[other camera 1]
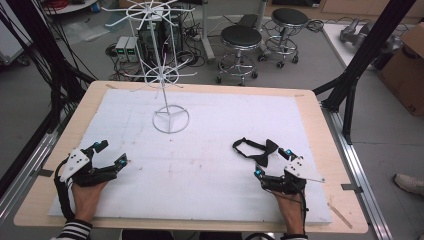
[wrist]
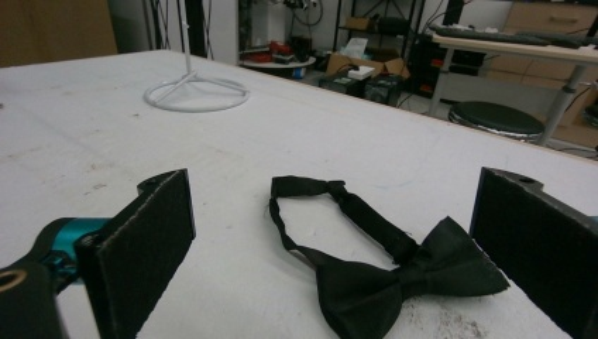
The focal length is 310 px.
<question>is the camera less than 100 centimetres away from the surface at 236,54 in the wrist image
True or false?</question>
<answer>false</answer>
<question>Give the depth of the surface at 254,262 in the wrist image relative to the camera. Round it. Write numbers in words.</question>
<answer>eighteen centimetres</answer>
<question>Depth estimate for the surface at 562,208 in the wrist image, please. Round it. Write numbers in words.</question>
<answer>seven centimetres</answer>
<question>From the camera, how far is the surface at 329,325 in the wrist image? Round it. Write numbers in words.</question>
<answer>fifteen centimetres</answer>
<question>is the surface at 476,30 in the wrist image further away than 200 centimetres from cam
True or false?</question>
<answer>false</answer>
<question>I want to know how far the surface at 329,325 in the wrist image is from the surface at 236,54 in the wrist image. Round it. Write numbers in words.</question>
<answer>two hundred twenty-eight centimetres</answer>
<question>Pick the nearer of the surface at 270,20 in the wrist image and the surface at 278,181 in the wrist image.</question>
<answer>the surface at 278,181 in the wrist image</answer>
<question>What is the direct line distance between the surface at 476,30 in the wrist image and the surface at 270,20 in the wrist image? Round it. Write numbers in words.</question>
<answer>two hundred ten centimetres</answer>
